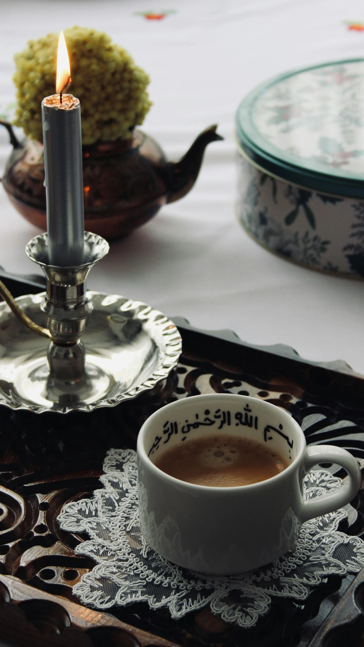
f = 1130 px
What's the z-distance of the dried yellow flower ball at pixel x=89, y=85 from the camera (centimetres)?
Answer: 83.3 centimetres
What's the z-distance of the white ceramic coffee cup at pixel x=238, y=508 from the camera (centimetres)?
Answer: 50.2 centimetres
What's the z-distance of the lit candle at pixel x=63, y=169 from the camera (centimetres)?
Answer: 57.3 centimetres
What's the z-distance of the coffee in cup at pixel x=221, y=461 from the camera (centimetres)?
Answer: 55.1 centimetres
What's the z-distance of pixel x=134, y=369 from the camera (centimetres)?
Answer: 65.9 centimetres
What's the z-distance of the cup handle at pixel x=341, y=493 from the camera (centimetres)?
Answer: 53.6 centimetres
